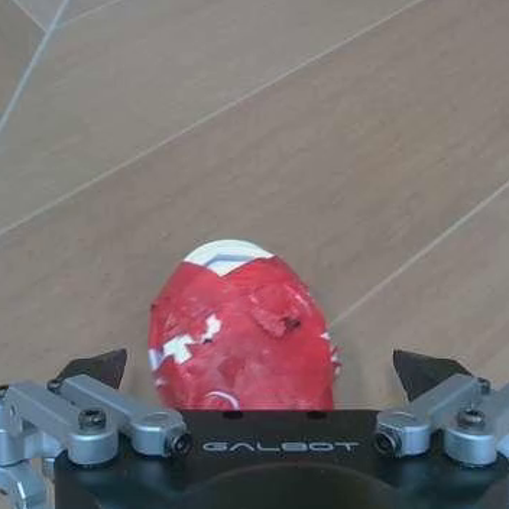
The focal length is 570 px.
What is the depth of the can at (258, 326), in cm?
22.3
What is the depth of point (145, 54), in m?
0.369
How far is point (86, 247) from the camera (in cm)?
27.9
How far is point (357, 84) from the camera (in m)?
0.345
